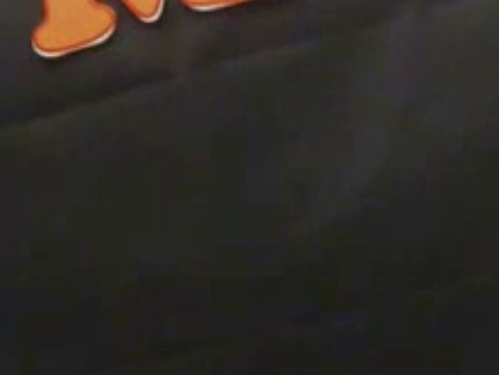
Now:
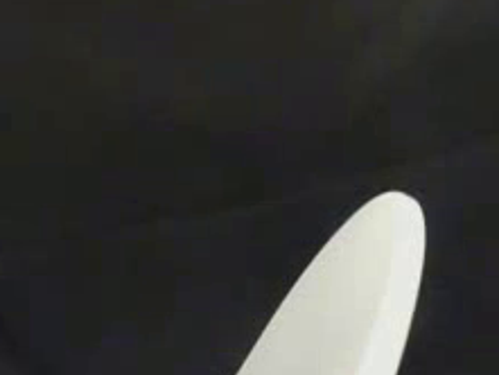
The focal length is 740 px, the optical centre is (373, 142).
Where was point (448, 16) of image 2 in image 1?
[387, 161]
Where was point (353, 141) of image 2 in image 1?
[302, 286]
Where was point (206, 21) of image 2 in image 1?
[158, 174]
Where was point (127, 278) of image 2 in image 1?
out of view
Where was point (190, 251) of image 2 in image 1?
out of view
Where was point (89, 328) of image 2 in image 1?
out of view
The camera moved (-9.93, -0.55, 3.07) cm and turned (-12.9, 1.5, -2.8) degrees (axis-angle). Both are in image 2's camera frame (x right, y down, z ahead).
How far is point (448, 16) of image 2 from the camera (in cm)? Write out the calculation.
In image 1: (387, 161)
Lens distortion: too large to triangulate
Depth ≈ 95.0 cm
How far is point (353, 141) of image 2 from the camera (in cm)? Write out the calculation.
In image 1: (302, 286)
Lens distortion: too large to triangulate
Depth ≈ 97.9 cm
